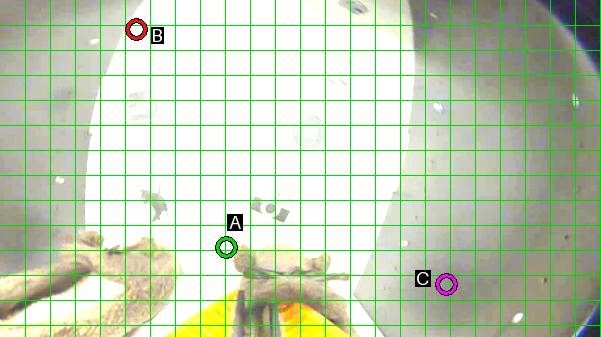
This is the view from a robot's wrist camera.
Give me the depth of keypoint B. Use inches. 8.0
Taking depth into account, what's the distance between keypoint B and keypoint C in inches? 16.5
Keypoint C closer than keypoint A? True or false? True.
